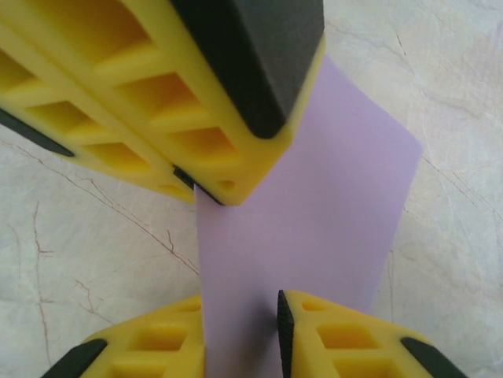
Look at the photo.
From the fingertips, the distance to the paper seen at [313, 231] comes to 4 cm.
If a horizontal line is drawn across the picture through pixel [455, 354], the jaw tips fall above it.
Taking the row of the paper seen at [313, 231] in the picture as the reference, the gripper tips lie below it.
